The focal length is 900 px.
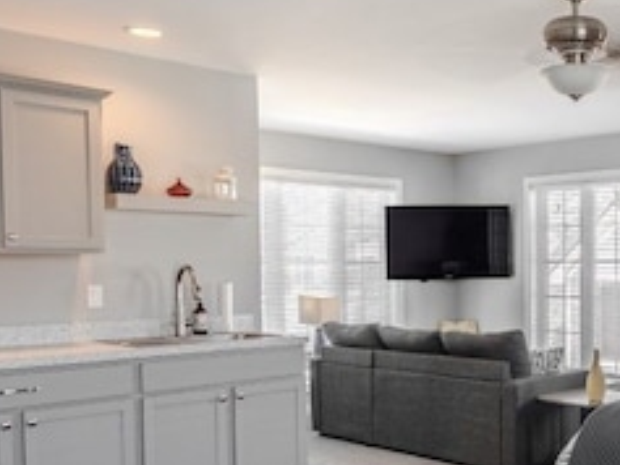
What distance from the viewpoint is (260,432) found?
473 centimetres

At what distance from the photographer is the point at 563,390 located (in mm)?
5358

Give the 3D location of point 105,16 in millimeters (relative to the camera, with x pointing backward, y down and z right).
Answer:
(-4477, -949, -882)

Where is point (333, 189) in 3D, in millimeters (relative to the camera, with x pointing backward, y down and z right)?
(-7954, -355, 231)

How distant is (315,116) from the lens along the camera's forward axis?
6.85 metres

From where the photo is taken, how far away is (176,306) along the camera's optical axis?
5187 millimetres

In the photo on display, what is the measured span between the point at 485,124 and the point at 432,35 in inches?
104

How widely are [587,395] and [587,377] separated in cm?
27

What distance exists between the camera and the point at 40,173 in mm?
4548

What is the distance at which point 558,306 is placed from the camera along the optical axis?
7.90 meters

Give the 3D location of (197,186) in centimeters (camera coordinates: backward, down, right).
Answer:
(-533, -24, -60)

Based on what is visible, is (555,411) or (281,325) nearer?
(555,411)

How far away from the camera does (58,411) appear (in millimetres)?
4094

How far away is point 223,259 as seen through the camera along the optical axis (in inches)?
214

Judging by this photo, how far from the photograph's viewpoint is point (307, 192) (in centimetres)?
778

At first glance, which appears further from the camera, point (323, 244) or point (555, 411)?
point (323, 244)

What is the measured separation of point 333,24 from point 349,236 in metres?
3.70

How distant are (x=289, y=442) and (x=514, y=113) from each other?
3.12 m

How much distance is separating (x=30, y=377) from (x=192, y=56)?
1994mm

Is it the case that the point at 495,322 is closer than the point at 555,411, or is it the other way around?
the point at 555,411

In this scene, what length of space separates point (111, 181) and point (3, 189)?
1.99 ft
